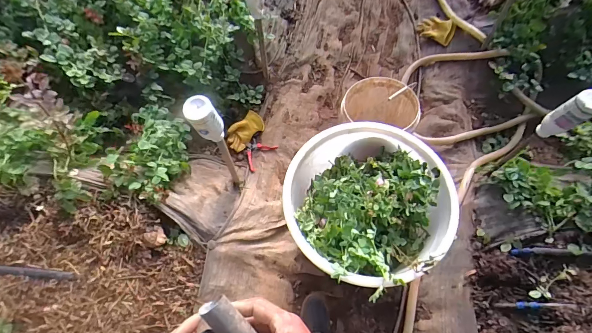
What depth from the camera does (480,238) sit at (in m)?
1.179

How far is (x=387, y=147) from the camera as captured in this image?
1177 millimetres

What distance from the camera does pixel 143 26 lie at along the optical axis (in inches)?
52.21

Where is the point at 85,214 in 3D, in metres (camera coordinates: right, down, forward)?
(-0.660, 0.150, 1.062)

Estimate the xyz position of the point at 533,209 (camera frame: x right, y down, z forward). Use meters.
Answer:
(0.813, 0.147, 1.133)

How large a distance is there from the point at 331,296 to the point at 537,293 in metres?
0.667

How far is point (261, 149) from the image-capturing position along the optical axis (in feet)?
4.831

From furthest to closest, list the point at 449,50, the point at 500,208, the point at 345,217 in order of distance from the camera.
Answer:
the point at 449,50, the point at 500,208, the point at 345,217

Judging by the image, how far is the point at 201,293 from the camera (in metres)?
1.116

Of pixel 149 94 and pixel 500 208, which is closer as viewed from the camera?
pixel 500 208

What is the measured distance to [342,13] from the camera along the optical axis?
1803 millimetres

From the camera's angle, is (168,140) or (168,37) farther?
(168,37)

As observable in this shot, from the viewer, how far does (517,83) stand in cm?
138.1

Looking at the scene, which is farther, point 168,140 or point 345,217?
point 168,140

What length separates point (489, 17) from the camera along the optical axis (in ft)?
4.877

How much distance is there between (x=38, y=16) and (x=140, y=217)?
104.1 cm

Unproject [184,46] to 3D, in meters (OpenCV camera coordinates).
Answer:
(-0.460, -0.497, 1.398)

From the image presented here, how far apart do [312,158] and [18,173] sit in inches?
37.37

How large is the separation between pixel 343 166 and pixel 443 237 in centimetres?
40.2

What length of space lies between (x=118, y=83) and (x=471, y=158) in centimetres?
151.6

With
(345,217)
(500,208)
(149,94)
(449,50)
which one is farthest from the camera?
(449,50)

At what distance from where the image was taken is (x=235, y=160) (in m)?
1.446

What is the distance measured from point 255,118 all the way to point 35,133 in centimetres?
80.0
